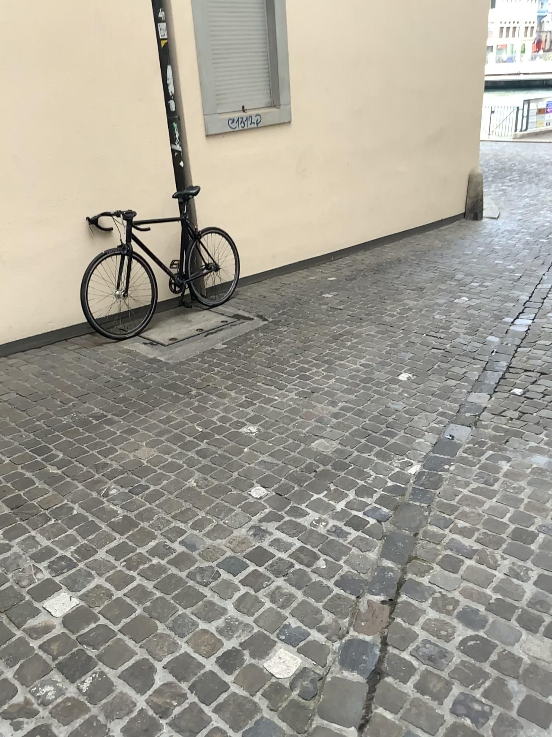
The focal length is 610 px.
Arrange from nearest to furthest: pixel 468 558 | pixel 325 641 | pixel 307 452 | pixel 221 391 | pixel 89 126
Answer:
pixel 325 641 → pixel 468 558 → pixel 307 452 → pixel 221 391 → pixel 89 126

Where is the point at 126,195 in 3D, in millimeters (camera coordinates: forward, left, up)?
(4734, 1146, 1272)

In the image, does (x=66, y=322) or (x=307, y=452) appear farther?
(x=66, y=322)

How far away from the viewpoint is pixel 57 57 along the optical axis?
13.3 feet

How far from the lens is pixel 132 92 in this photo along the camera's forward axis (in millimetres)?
4566

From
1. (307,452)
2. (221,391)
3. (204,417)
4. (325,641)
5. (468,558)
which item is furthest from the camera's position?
(221,391)

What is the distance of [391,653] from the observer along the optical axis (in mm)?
1853

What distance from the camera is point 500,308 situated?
5.00m

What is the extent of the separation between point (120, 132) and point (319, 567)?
11.9 feet

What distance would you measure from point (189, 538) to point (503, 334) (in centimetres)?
302

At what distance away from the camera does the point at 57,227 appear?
14.3 ft

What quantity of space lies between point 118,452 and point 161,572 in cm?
95

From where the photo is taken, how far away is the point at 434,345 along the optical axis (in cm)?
430

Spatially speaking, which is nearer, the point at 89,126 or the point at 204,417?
the point at 204,417

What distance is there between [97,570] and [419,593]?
1143 mm

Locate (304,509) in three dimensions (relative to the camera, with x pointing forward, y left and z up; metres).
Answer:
(2.56, -0.13, -0.62)

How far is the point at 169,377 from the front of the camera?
3.92m

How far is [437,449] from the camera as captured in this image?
3004 mm

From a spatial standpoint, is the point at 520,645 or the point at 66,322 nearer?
the point at 520,645

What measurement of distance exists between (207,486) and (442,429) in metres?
1.28

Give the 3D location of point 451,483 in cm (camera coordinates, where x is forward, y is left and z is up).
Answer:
(270, -78, -54)

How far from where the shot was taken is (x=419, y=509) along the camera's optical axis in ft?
8.31

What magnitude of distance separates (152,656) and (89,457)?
131 cm
